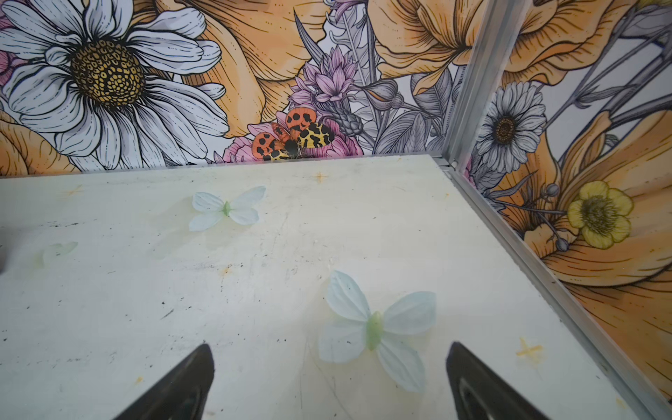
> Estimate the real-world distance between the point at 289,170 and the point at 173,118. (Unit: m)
approximately 0.211 m
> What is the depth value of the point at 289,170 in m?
approximately 0.391 m
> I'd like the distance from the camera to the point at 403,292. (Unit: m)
approximately 0.229 m
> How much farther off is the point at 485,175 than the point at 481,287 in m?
approximately 0.172 m
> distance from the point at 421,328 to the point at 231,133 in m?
approximately 0.405 m
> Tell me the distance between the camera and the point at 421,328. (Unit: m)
approximately 0.205 m
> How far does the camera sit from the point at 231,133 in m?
approximately 0.417 m
